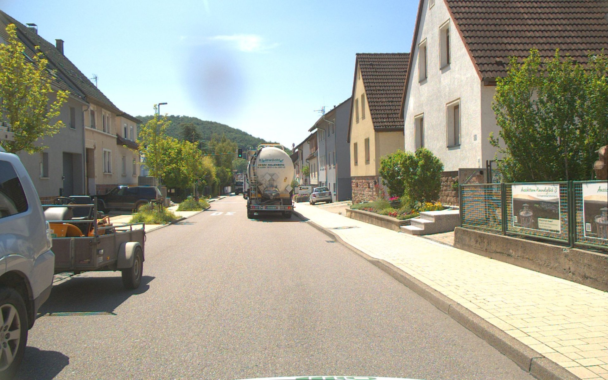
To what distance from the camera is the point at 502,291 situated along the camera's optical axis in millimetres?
6745

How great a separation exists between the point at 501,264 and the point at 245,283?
4.35 metres

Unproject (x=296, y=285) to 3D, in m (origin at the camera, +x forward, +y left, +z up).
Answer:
(8.20, 0.19, -1.50)

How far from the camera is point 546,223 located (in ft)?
26.1

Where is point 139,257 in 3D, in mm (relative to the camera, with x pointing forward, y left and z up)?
(8242, 2735, -1093)

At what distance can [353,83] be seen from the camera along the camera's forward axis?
114ft

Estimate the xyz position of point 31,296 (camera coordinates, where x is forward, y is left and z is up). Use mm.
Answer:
(4314, 2341, -884)

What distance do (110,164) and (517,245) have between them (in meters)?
36.0

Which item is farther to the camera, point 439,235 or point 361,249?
point 439,235

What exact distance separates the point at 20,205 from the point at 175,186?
54.6 meters

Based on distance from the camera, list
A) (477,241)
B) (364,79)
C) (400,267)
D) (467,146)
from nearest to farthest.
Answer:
(400,267), (477,241), (467,146), (364,79)

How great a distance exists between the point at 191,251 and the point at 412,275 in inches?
256

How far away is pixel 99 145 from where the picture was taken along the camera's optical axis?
36.4 m

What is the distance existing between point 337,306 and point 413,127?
16.8 metres

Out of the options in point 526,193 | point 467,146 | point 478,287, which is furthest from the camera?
point 467,146

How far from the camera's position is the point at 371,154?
30528 mm

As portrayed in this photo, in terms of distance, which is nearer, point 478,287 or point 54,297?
point 54,297

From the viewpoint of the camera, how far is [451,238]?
12726 millimetres

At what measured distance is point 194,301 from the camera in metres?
6.83

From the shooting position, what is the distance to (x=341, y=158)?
44427mm

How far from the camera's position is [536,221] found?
8.28 meters

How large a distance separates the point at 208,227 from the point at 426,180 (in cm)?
941

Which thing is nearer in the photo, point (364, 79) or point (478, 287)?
point (478, 287)
